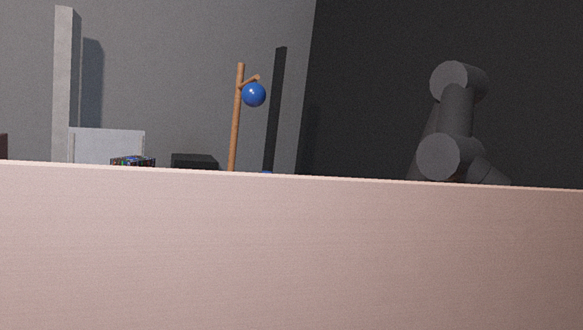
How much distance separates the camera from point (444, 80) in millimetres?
966

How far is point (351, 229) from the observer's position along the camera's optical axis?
50.1cm

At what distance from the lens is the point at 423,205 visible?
1.759ft

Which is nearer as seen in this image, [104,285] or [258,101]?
[104,285]

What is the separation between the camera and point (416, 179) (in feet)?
3.441

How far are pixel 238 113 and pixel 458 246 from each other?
67.1 centimetres

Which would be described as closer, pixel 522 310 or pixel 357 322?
pixel 357 322

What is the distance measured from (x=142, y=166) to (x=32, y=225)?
71.0cm

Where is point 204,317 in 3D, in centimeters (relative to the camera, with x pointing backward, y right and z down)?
(-45.2, -10.2, 17.8)

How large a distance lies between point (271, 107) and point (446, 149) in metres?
2.133

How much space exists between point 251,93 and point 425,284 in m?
0.527

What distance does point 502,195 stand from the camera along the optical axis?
23.11 inches

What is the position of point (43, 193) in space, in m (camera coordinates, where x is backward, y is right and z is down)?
(-0.368, -0.236, 0.027)

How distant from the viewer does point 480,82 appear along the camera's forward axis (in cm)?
95.9

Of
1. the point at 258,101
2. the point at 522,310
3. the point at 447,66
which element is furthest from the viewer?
the point at 447,66

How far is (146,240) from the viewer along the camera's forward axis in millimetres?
411

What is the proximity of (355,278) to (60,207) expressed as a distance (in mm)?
359

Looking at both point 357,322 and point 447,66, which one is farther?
point 447,66

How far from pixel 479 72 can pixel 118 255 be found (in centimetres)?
92.3

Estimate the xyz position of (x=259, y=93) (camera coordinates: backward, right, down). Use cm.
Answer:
(-86.2, -7.1, -15.9)

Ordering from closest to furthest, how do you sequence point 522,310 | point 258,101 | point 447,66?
point 522,310
point 258,101
point 447,66

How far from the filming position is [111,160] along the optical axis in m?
1.028

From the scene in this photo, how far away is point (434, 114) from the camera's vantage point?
1.007m
